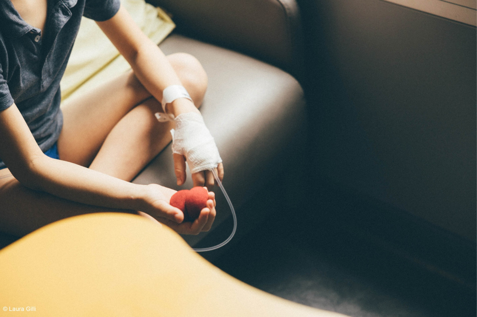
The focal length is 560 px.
The white gauze wrap has a width of 2.8 inches.
In reality, the red heart shaped plush is 2.4 inches wide.
Along the camera's viewing axis, the red heart shaped plush is 34.5 inches out.
